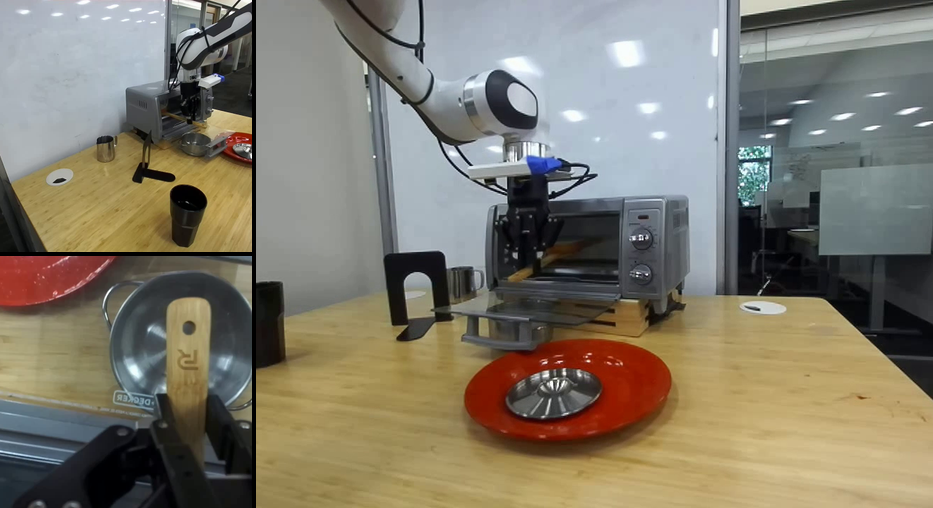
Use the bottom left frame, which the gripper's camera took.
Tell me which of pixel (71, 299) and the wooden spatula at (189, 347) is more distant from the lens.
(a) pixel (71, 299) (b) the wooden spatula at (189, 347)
(a)
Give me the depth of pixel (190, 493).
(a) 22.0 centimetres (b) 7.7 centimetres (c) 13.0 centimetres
(b)
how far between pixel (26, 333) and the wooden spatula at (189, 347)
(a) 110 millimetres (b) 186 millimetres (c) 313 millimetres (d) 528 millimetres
(b)
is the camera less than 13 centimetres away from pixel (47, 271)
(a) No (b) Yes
(a)
